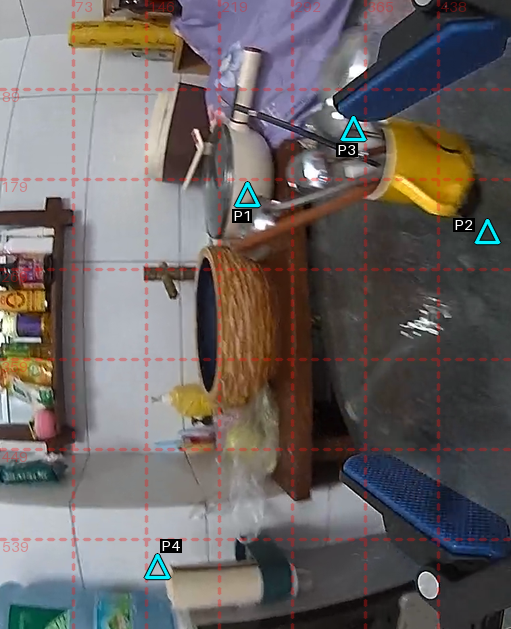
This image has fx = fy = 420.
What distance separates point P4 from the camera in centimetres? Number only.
80.4

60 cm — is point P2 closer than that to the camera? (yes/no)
yes

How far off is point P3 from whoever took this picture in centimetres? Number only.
37.4

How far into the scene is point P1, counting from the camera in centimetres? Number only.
86.3

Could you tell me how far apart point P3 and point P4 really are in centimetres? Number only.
92.9

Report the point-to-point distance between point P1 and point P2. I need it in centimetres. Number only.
59.8

